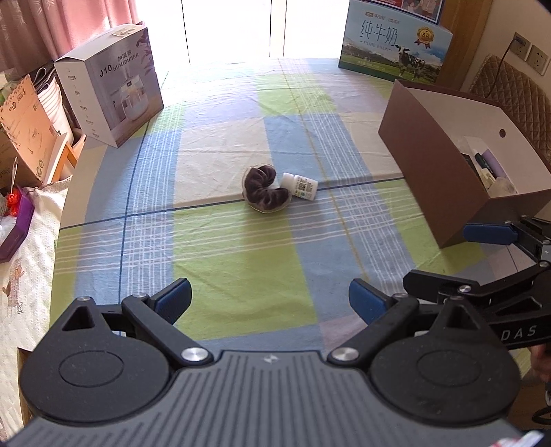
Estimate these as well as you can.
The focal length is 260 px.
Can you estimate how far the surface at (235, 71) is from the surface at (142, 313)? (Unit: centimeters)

Straight line: 57.9cm.

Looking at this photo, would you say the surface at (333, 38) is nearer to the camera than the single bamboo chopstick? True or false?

I can't spot any single bamboo chopstick.

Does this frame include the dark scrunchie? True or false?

True

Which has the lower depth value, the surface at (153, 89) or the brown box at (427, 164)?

That's the brown box at (427, 164).

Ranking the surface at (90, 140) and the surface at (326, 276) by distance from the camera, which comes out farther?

I'd go with the surface at (90, 140).

